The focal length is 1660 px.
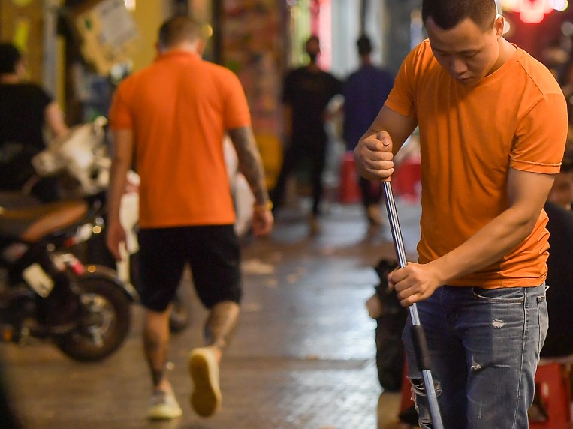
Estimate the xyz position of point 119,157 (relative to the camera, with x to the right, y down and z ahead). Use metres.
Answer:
(-0.92, -0.31, 9.24)

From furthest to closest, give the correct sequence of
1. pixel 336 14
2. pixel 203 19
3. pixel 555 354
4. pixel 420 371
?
1. pixel 336 14
2. pixel 203 19
3. pixel 555 354
4. pixel 420 371

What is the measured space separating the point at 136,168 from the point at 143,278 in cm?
61

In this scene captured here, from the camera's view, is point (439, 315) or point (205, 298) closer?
point (439, 315)

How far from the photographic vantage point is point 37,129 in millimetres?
12800

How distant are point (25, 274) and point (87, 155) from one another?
1383 mm

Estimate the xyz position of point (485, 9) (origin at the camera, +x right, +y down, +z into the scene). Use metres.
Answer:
(0.64, -0.67, 5.36)

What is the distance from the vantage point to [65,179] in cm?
1260

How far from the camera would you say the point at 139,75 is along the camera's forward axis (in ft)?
30.2

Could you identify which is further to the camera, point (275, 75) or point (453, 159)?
point (275, 75)

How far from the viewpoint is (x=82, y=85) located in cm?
1683

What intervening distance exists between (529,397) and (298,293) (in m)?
9.27

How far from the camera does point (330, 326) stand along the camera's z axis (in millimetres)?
12918

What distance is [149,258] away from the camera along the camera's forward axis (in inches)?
363

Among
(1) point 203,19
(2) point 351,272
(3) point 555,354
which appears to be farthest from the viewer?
(1) point 203,19

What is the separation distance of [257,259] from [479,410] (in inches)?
470

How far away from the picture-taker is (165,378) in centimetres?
979

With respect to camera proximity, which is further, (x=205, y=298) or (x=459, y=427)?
(x=205, y=298)

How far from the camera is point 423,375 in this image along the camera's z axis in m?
5.35

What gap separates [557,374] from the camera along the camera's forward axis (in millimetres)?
8482

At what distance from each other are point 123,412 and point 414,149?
16.0 meters

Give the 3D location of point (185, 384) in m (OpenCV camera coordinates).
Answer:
(-0.64, 1.09, 10.62)

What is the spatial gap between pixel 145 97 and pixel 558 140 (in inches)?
161
